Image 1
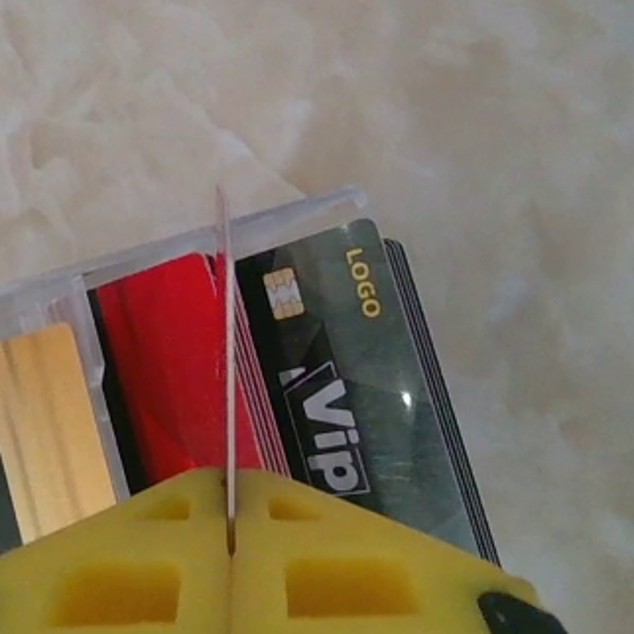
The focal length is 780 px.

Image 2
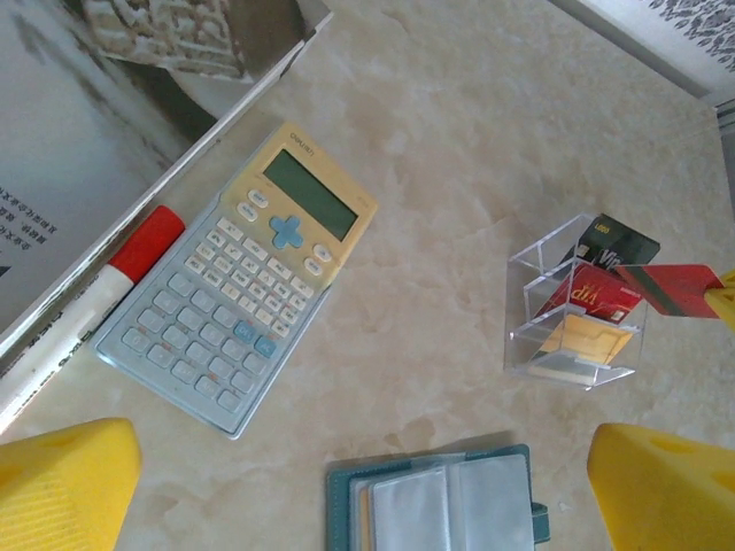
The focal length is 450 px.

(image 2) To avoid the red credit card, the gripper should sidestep left.
